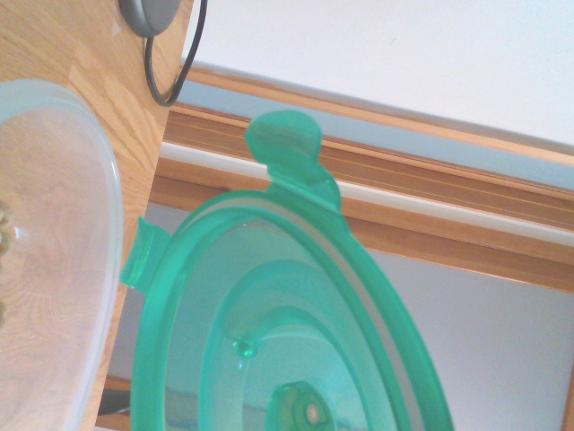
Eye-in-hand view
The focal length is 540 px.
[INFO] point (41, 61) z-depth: 31 centimeters
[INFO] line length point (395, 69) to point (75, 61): 55 centimeters
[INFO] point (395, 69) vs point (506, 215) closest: point (395, 69)
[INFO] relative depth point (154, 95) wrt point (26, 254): 19 centimeters
